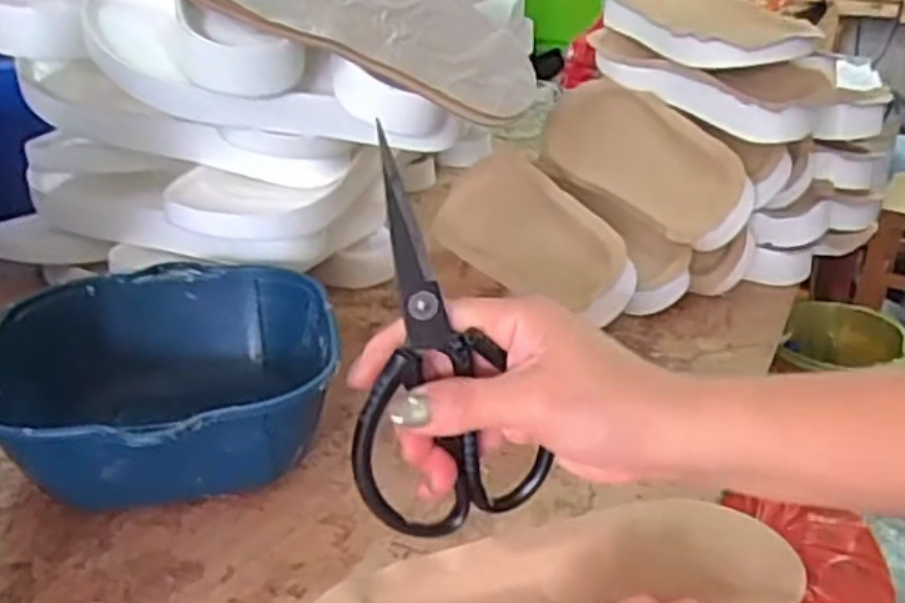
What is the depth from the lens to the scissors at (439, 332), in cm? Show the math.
Edges: (376, 128), (541, 487)
Physical size parallel to the image plane ≈ 16.3 cm
Apparent size = sqrt((541 - 376)^2 + (487 - 128)^2) = 395 px
Focal length ≈ 830 px
Depth = focal length * physical size / apparent size = 830 * 16.3 / 395 = 34.3 cm
